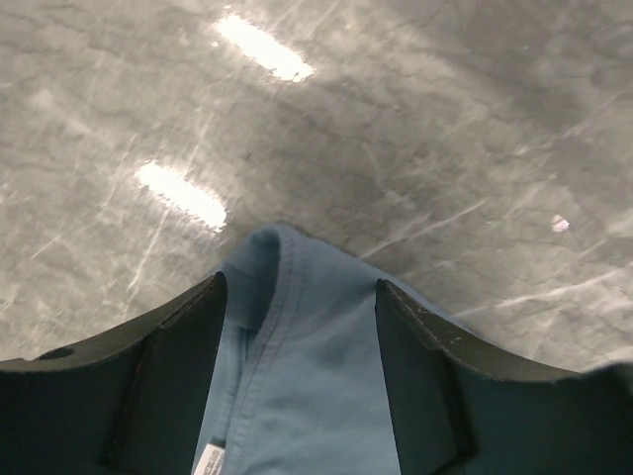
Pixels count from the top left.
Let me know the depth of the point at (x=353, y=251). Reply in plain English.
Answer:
The estimated depth of the point at (x=353, y=251) from the camera is 16.0 centimetres.
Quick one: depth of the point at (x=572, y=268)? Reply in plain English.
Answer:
The depth of the point at (x=572, y=268) is 16.3 centimetres.
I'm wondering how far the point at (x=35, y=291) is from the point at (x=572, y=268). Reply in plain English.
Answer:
The actual distance between the point at (x=572, y=268) and the point at (x=35, y=291) is close to 23.1 centimetres.
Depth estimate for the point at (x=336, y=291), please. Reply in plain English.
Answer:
The point at (x=336, y=291) sits 16.3 centimetres from the camera.
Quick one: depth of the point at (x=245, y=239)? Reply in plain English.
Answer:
The distance between the lens and the point at (x=245, y=239) is 15.8 centimetres.
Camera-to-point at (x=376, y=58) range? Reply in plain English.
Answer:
The point at (x=376, y=58) lies at roughly 13.7 centimetres from the camera.
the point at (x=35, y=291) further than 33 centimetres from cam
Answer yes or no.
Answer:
no
